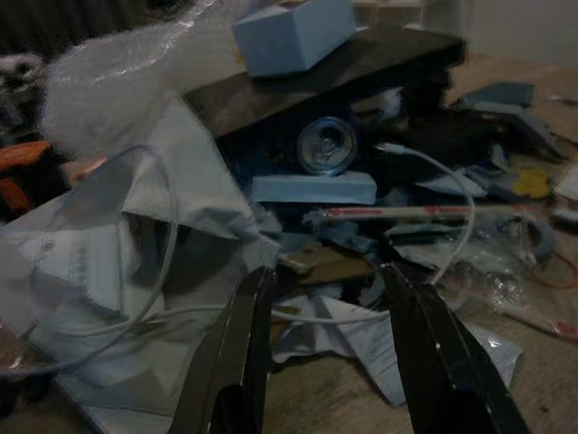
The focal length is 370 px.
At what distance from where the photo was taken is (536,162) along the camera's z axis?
1.334 feet

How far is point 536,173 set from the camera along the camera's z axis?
1.174 feet

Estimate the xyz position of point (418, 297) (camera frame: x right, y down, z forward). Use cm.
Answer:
(3.0, 2.0, 8.8)

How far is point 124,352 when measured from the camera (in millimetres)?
215

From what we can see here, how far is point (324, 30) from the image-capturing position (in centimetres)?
33.1

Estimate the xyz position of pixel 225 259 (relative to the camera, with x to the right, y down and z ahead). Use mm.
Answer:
(-44, 29, 242)

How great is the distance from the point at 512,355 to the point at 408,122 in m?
0.310

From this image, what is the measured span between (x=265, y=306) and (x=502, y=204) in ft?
1.055

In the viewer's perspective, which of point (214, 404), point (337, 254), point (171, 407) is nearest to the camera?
point (214, 404)

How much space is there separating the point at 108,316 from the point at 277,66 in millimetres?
241

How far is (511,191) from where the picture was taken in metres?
0.352

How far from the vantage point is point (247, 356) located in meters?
0.074

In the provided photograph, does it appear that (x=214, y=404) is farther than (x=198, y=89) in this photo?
No

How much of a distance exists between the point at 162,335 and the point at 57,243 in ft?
0.301

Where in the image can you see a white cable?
[471,214]

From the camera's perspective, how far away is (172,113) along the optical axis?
0.296 metres

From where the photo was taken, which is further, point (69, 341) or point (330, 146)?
point (330, 146)

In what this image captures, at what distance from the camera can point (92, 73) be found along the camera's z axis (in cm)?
27.0
